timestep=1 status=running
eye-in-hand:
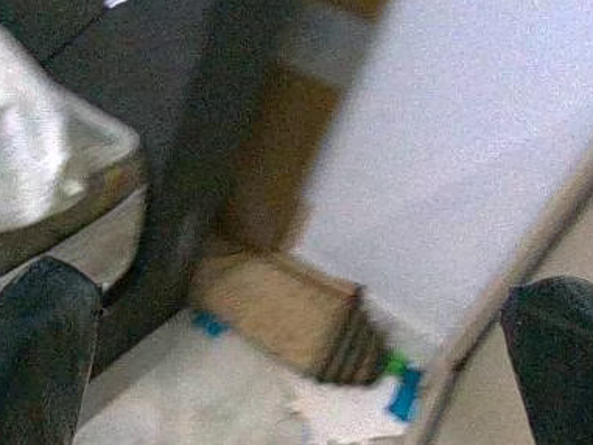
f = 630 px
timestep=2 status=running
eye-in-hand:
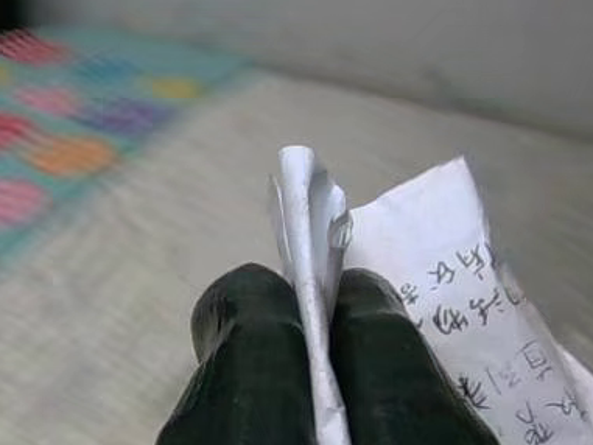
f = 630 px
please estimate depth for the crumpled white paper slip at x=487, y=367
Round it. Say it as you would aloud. eleven centimetres
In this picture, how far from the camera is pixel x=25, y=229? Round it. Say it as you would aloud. seventy-five centimetres
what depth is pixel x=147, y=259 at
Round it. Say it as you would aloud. seventy-three centimetres
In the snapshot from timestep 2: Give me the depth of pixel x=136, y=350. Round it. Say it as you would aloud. fifty-nine centimetres
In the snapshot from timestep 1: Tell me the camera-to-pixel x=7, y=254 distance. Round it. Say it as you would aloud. sixty-three centimetres
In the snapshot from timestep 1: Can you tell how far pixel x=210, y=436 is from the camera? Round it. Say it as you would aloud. one hundred centimetres
